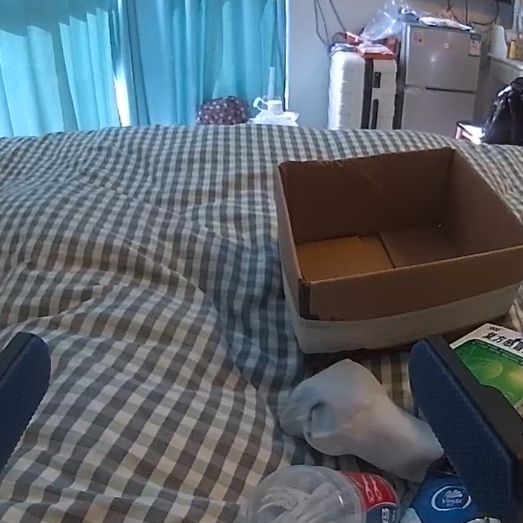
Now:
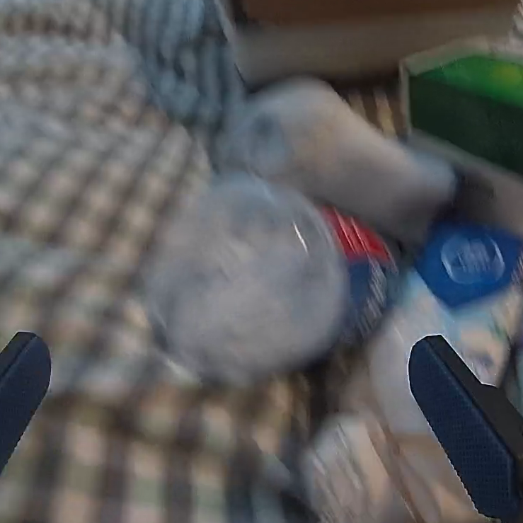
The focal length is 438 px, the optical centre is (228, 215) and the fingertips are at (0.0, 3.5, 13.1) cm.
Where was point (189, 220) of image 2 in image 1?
[266, 474]
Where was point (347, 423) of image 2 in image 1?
out of view
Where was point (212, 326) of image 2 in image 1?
out of view
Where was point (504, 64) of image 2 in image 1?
[497, 353]
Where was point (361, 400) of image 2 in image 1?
out of view
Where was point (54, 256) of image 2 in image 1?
[178, 496]
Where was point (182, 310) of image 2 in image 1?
out of view
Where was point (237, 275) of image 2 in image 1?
[300, 517]
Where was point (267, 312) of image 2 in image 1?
out of view
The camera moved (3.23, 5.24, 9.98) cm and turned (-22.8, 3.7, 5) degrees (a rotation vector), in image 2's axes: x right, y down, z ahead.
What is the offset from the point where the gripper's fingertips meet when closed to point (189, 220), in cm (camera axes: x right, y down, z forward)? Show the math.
Match in image 1: (266, 474)
Lens distortion: too large to triangulate
Depth ≈ 15.4 cm
Right of the camera = (x - centre x) · depth / focal length = (189 - 228) · 15.4 / 438 = -1.4 cm
Down from the camera = (y - centre y) · depth / focal length = (220 - 215) · 15.4 / 438 = 0.2 cm
Offset = (right, down, depth) - fingertips = (-1.4, 0.2, 15.4) - (0.0, 3.5, 13.1) = (-1.4, -3.3, 2.3) cm
Between the fingers? no
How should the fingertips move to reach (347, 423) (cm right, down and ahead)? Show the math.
Match in image 1: out of view, so can't triangulate
Depth ≈ 12.1 cm
Right of the camera ≈ 3.7 cm
Down from the camera ≈ 6.4 cm
Offset = (right, down, depth) - fingertips = (3.7, 6.4, 12.1) - (0.0, 3.5, 13.1) = (3.7, 2.9, -1.0) cm
Between the fingers? no
